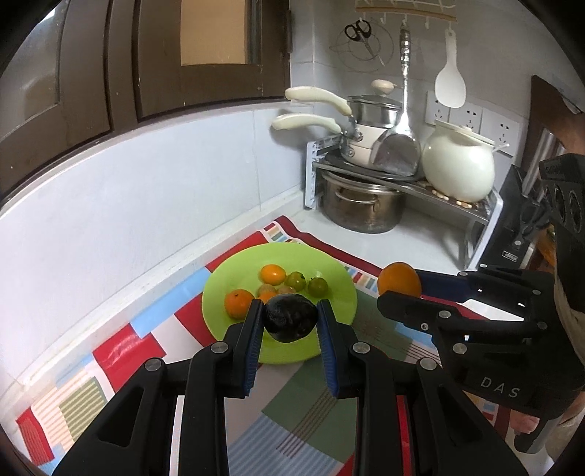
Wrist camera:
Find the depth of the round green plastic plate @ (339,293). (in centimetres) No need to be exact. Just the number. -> 32
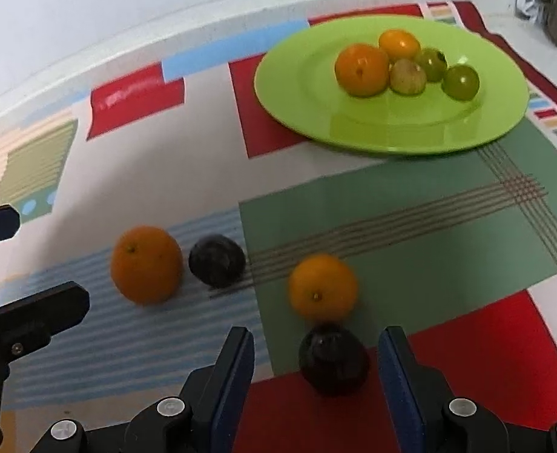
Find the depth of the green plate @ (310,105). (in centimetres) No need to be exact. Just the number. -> 26
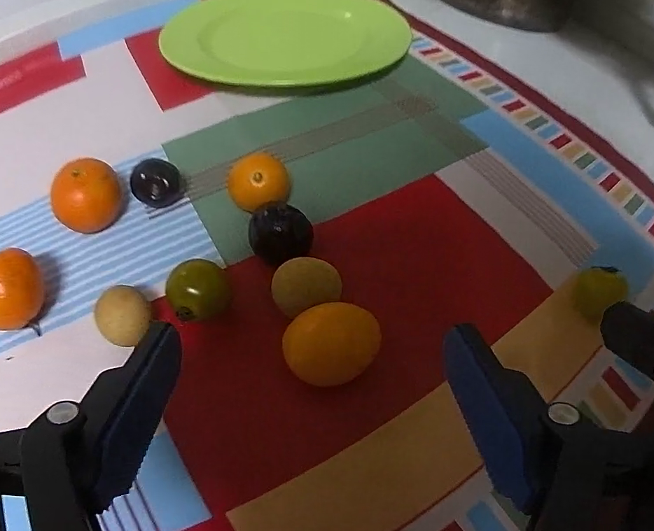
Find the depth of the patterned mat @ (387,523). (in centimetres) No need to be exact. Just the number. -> 14
